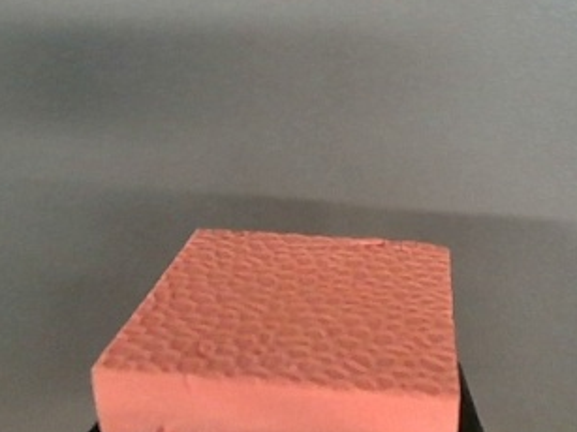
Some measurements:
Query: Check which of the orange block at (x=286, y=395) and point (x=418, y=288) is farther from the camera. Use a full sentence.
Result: Of the orange block at (x=286, y=395) and point (x=418, y=288), the one farther from the camera is point (x=418, y=288).
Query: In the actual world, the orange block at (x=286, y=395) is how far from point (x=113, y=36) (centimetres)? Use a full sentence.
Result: The estimated distance from point (x=113, y=36) to the orange block at (x=286, y=395) is 14.6 centimetres.
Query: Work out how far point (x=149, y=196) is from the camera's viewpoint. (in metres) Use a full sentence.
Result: Point (x=149, y=196) lies at roughly 0.234 metres from the camera.
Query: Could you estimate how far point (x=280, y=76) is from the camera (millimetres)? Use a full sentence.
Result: Along the camera's viewing axis, point (x=280, y=76) is 215 millimetres out.
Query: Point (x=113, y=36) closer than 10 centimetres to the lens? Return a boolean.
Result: false
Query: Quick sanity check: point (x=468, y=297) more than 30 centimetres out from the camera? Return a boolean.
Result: false
